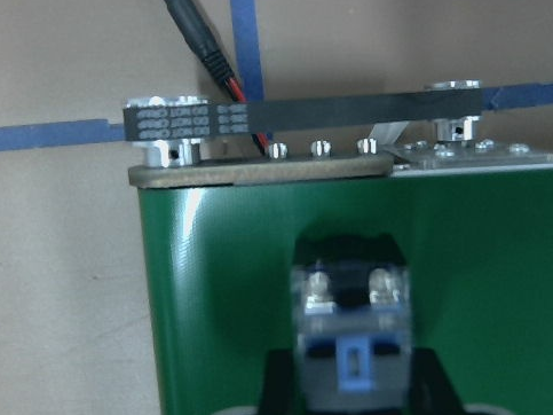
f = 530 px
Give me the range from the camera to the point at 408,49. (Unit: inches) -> 8.8 in
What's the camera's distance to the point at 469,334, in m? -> 0.170 m
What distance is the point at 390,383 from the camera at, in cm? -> 14.0 cm
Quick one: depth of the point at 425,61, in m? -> 0.223 m
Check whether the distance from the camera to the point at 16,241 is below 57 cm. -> Yes
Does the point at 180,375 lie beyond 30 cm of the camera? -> No
